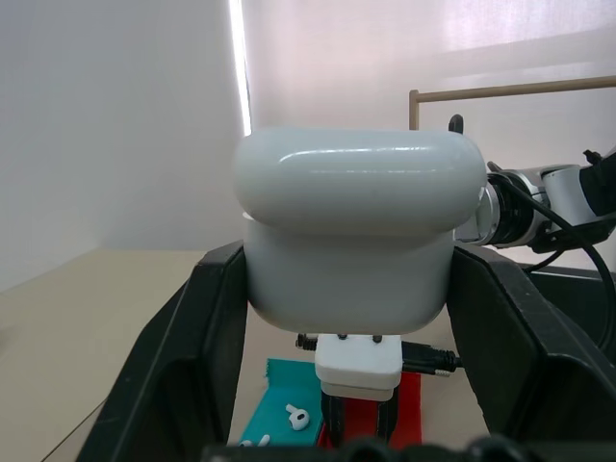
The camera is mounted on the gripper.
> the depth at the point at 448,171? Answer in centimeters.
Roughly 7 cm.
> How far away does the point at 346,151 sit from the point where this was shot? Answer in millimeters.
Close to 73 mm.
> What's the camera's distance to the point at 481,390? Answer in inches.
3 in.
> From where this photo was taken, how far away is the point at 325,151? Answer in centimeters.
Maybe 7 cm.
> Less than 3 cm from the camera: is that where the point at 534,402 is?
No.
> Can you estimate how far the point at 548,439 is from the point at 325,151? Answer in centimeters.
It comes to 6 cm.
